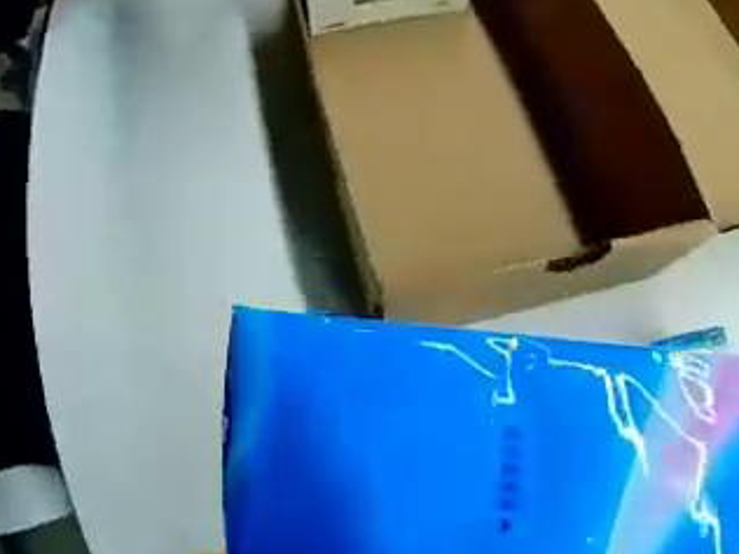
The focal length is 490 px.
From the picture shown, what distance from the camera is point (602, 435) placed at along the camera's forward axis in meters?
0.057

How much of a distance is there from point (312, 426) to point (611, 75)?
0.257 metres

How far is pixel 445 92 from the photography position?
31.0cm

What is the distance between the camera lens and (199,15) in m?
0.336

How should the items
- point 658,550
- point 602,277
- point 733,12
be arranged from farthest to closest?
point 733,12, point 602,277, point 658,550

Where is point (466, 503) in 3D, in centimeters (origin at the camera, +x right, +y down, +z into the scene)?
(1.2, 2.9, 5.7)

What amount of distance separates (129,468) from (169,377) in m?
0.056

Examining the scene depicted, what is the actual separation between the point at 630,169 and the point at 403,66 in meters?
0.165

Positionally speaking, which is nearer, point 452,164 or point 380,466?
point 380,466

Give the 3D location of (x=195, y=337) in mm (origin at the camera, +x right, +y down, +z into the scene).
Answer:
(-96, 31, 257)

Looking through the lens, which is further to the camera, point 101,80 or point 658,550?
point 101,80

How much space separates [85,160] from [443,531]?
33.8cm

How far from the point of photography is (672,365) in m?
0.058

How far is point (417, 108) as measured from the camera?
304mm

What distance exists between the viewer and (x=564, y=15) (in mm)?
258

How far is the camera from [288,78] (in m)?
0.313

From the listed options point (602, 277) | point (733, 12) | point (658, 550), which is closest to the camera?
point (658, 550)

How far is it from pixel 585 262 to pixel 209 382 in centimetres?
19.5

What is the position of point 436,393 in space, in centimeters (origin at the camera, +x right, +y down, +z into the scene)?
(0.8, 1.5, 6.1)

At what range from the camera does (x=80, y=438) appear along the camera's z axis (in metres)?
0.238

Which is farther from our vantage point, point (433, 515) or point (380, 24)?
point (380, 24)

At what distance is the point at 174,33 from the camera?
1.083 feet

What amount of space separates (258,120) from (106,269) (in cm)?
13.1
